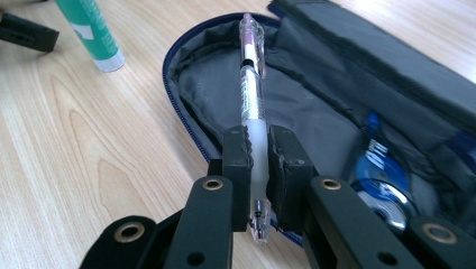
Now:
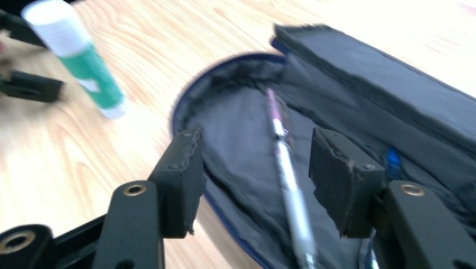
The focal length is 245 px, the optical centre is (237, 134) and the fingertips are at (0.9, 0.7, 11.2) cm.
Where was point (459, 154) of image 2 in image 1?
[432, 114]
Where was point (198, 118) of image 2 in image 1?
[190, 72]
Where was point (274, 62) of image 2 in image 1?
[269, 25]
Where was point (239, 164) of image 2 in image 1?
[225, 116]
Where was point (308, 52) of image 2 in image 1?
[301, 14]
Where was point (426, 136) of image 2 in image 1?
[403, 98]
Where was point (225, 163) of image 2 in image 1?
[213, 114]
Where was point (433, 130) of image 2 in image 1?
[411, 91]
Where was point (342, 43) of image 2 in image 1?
[338, 13]
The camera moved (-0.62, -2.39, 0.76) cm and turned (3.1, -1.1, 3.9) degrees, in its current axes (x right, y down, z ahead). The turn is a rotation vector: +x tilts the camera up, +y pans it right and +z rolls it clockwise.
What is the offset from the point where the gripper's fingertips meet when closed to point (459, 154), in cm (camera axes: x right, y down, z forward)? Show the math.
Match in image 1: (432, 114)
Lens distortion: small
Without the rotation = (432, 114) rotated by (-3.1, 1.1, -3.9) degrees = (438, 114)
Shift in y = 114 - 154 = -40 px
Pixels from centre = 114 - 134 = -20 px
Depth = (focal length * move down - pixels from centre * move ahead) / shift = (245 * (-2.39) - (-20) * 0.76) / (-40) = (-585.55 - (-15.2)) / (-40) = -570.35 / (-40) = 14.3 cm
Right of the camera = (x - centre x) * depth / focal length = (459 - 237) * 14.3 / 245 = 13.0 cm
Down from the camera = (y - centre y) * depth / focal length = (154 - 134) * 14.3 / 245 = 1.2 cm
Offset = (right, down, depth) - fingertips = (13.0, 1.2, 14.3) - (0.9, 0.7, 11.2) = (12.1, 0.5, 3.1) cm
Between the fingers? no
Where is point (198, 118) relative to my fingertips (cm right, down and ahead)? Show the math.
Match in image 1: (190, 72)
Lens distortion: small
Without the rotation = (190, 72) rotated by (-3.1, 1.1, -3.9) degrees = (192, 89)
Shift in y = 89 - 118 = -29 px
Pixels from centre = 89 - 134 = -45 px
Depth = (focal length * move down - pixels from centre * move ahead) / shift = (245 * (-2.39) - (-45) * 0.76) / (-29) = (-585.55 - (-34.2)) / (-29) = -551.35 / (-29) = 19.0 cm
Right of the camera = (x - centre x) * depth / focal length = (198 - 237) * 19.0 / 245 = -3.0 cm
Down from the camera = (y - centre y) * depth / focal length = (118 - 134) * 19.0 / 245 = -1.2 cm
Offset = (right, down, depth) - fingertips = (-3.0, -1.2, 19.0) - (0.9, 0.7, 11.2) = (-3.9, -1.9, 7.8) cm
Between the fingers? no
